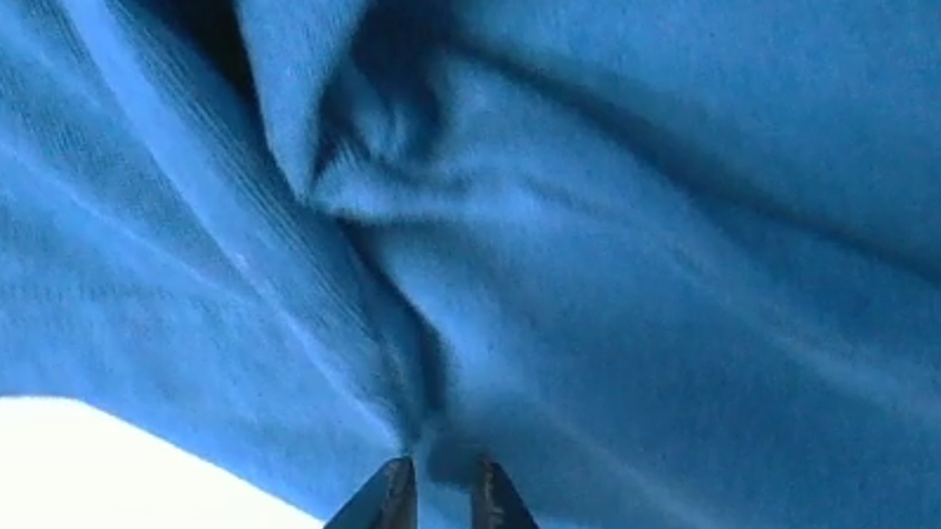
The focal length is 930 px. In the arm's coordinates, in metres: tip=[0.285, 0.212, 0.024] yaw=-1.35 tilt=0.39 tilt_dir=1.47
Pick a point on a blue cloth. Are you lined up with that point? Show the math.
Blue cloth: at (725, 166)
Going straight down, the gripper lands at: (441, 478)
Error right in the picture: about 0.034 m
Error up in the picture: about 0.063 m
Picture right, in the arm's axes = (cos(yaw), sin(yaw)) = (cos(-1.35), sin(-1.35)) = (0.219, -0.976)
Picture up, in the arm's axes = (-sin(yaw), cos(yaw)) = (0.976, 0.219)
Move = error right * picture right + error up * picture up = 0.034 * (0.219, -0.976) + 0.063 * (0.976, 0.219) = (0.069, -0.019) m
Target = tip + move = (0.285, 0.212) + (0.069, -0.019) = (0.354, 0.193) m
Length of the move = sqrt(0.069^2 + (-0.019)^2) = 0.072 m
Lined up (within 0.02 m)? 0.072 >= 0.02, so no
